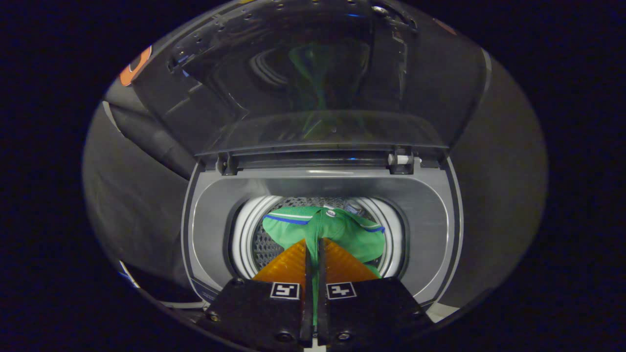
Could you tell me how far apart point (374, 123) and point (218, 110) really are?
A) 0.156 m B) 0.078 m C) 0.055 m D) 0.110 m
A
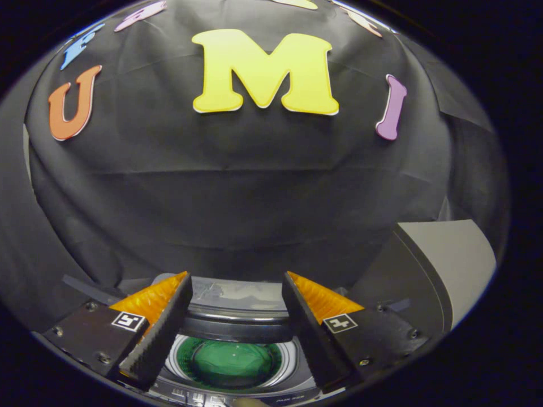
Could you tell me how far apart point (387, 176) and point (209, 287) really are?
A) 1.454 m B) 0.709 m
B
